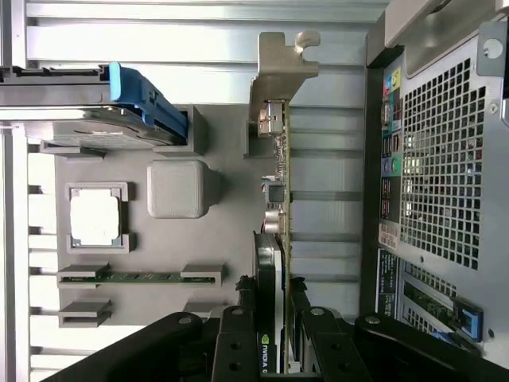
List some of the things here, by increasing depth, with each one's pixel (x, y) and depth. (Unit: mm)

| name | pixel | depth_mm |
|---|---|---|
| gray plastic block | [178, 189] | 154 |
| hard drive | [105, 127] | 172 |
| gray plastic block | [68, 152] | 254 |
| gray plastic block | [197, 126] | 266 |
| gray plastic block | [216, 271] | 276 |
| gray plastic block | [78, 270] | 277 |
| gray plastic block | [84, 313] | 278 |
| green RAM stick | [107, 277] | 282 |
| gray plastic block | [254, 146] | 282 |
| gray plastic block | [203, 309] | 283 |

